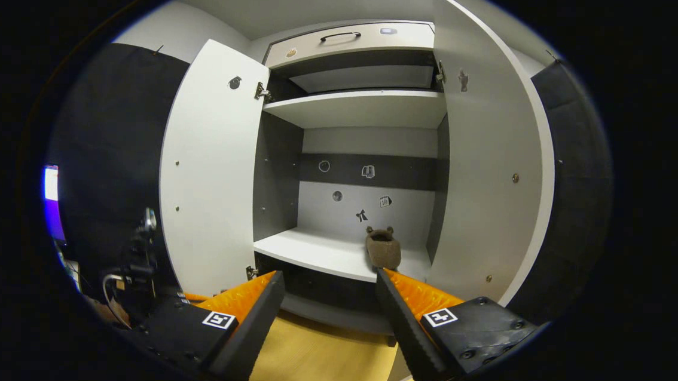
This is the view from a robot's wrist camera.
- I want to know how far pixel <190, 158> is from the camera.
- Around 29.1 cm.
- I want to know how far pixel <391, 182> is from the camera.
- The camera is 64.3 cm from pixel <391, 182>.
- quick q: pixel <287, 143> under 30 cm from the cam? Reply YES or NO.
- NO
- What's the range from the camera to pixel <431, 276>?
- Pixel <431, 276> sits about 31.3 cm away.
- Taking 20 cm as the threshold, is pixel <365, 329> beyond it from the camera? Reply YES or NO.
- YES
